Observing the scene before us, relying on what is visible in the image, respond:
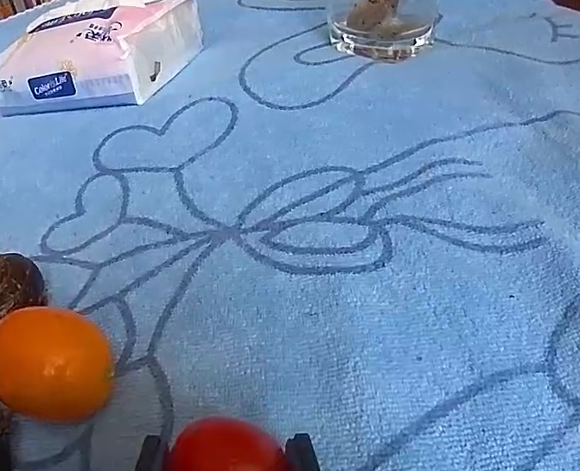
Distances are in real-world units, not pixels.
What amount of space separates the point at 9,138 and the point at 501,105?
288mm

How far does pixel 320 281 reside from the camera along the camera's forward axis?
17.8cm

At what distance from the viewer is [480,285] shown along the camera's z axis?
0.167 metres

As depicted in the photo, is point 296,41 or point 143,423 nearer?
point 143,423

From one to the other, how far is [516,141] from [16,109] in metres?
0.308

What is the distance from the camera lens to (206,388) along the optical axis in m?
0.151

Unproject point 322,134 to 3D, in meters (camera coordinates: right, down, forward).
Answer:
(0.016, -0.048, 0.247)

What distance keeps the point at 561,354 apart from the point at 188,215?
148mm

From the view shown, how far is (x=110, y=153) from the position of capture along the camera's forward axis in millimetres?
262

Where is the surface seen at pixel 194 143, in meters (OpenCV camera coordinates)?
(-0.045, -0.046, 0.255)

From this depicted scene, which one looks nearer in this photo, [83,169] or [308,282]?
[308,282]

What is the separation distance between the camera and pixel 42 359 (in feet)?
0.433

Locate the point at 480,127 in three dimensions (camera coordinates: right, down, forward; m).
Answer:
(0.089, -0.052, 0.236)

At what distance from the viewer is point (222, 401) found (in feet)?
0.480

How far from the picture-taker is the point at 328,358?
0.153m

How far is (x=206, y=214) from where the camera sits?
21.2cm

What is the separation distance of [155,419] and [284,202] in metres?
0.102

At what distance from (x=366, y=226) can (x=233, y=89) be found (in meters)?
0.138

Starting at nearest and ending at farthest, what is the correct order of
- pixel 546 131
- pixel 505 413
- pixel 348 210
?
pixel 505 413, pixel 348 210, pixel 546 131

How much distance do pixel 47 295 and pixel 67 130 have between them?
138 mm

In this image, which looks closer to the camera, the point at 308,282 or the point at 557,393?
the point at 557,393

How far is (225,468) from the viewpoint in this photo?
103 mm

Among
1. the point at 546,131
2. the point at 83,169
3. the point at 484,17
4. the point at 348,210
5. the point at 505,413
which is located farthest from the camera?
the point at 484,17
